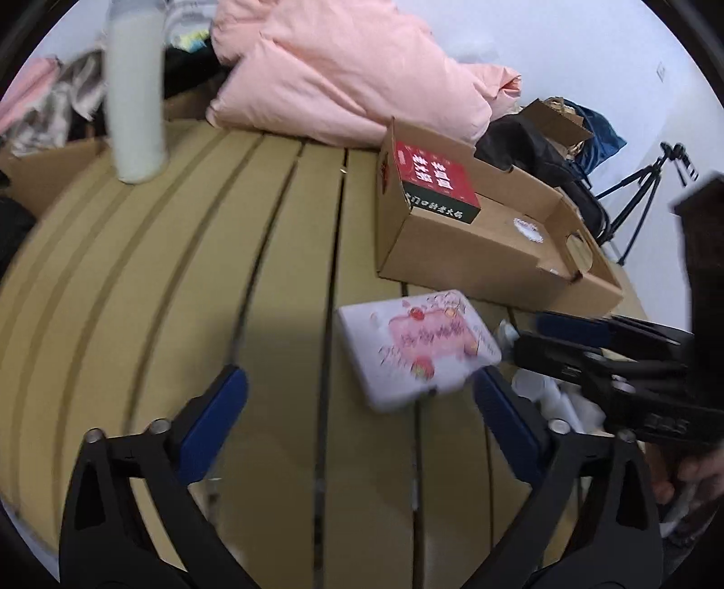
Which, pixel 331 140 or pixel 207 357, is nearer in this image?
pixel 207 357

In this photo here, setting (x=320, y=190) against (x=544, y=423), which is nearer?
(x=544, y=423)

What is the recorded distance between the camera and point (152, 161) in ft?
0.686

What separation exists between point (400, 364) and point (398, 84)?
309 mm

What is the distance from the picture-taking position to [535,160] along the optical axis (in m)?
0.382

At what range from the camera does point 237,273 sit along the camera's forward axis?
18.7 centimetres

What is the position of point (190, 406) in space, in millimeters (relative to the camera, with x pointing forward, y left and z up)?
(75, 57, -40)

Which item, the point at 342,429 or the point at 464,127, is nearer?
the point at 342,429

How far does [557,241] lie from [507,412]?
40.1 centimetres

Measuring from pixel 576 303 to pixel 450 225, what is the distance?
0.663ft

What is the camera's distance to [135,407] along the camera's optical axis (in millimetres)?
112

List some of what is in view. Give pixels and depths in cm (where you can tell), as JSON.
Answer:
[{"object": "white bottle", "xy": [135, 91]}, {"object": "pink-printed flat box", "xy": [418, 344], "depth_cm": 16.9}, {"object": "counter", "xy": [135, 281], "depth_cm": 15.6}]

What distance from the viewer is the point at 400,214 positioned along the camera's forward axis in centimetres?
18.5

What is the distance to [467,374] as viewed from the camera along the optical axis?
16.0 cm

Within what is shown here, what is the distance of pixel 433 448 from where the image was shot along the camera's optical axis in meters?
0.150

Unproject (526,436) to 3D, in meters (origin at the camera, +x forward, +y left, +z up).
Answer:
(0.065, -0.051, -0.045)

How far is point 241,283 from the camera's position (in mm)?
183

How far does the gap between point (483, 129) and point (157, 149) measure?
17.01 inches
